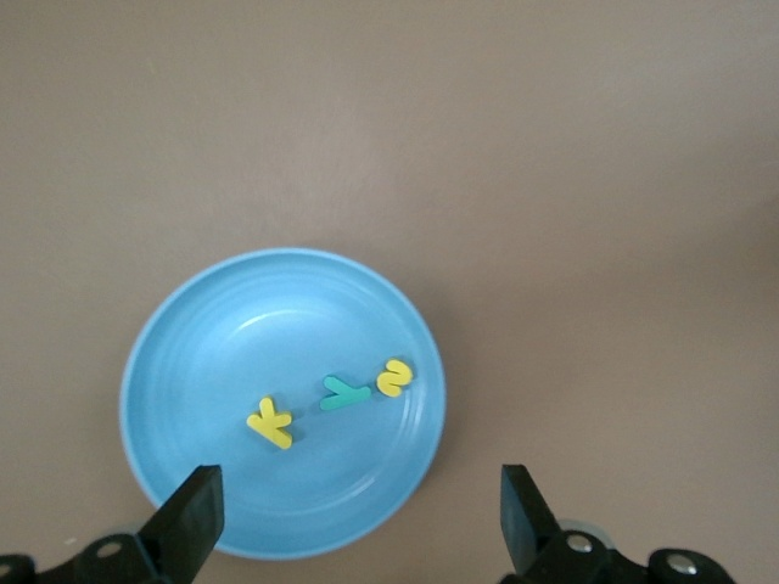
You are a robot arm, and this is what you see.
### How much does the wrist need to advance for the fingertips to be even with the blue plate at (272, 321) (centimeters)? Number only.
14.5

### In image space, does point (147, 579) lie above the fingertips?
no

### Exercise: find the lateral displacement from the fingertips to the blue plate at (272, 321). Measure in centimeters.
left: 6.9

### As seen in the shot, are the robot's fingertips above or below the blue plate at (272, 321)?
below

